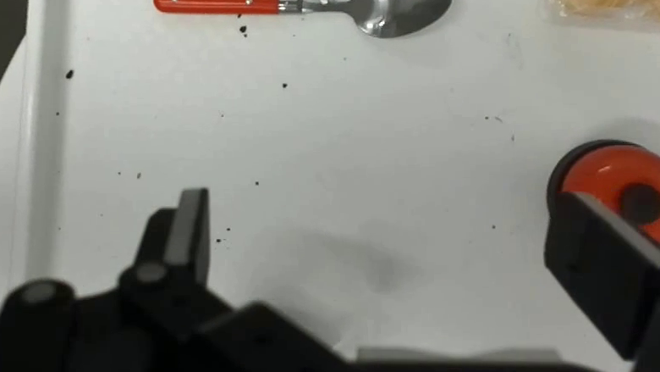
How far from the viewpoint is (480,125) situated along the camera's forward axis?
0.415 metres

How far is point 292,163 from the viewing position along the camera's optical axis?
1.374 ft

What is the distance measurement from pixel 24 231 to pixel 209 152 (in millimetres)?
139

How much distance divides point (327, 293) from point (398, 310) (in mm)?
47

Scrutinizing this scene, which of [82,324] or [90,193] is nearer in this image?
[82,324]

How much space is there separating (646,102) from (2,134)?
1.426ft

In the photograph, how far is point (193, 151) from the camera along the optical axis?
420 millimetres

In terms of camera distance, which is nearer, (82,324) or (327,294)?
(82,324)

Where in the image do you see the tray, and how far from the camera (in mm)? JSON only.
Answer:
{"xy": [360, 127], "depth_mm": 416}

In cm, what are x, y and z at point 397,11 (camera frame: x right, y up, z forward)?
(4.1, 10.9, 38.7)

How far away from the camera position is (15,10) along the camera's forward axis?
3.845ft

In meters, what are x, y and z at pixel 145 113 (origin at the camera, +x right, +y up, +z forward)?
(-0.128, 0.051, 0.419)

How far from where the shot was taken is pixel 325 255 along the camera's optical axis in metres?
0.423

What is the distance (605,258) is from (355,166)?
0.919 feet

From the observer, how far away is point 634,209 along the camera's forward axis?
0.372m

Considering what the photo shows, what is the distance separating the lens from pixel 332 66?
0.413 metres

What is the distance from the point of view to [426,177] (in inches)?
16.45
